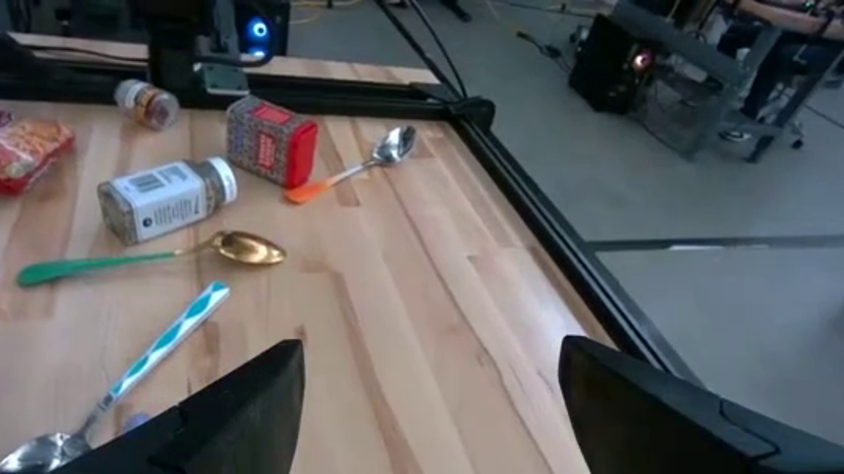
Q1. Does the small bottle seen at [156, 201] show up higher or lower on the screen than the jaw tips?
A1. higher

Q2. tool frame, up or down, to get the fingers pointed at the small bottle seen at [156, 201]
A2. down

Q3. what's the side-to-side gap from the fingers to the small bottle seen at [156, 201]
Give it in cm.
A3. 21.0 cm to the left

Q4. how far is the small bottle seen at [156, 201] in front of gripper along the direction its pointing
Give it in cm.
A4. 31.9 cm

